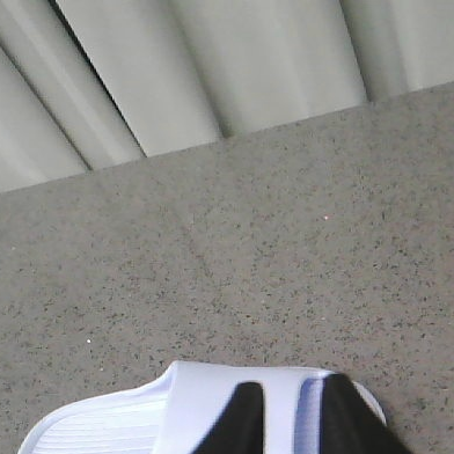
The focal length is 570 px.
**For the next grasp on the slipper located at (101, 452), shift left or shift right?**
Left

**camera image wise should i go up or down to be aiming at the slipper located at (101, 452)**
Down

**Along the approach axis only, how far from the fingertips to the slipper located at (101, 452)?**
20 cm

